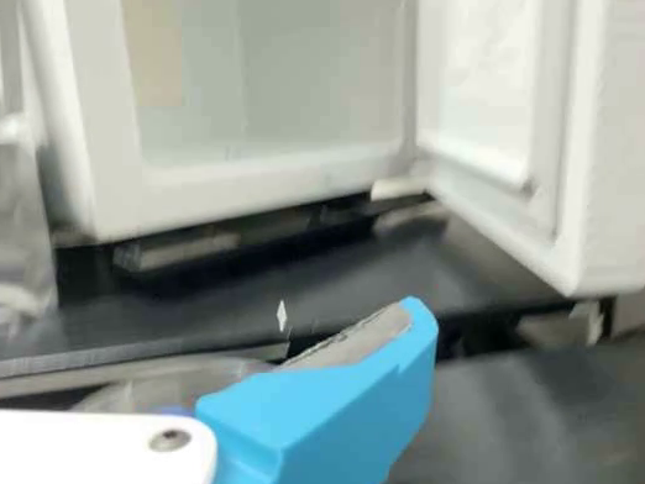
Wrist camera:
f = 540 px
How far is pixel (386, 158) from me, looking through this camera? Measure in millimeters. 523 mm
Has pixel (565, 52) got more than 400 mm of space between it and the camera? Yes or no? No
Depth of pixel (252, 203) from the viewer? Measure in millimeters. 425 mm
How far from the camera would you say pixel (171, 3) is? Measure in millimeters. 393 mm
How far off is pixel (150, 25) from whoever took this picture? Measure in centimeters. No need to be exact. 38 cm
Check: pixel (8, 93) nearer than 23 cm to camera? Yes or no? No
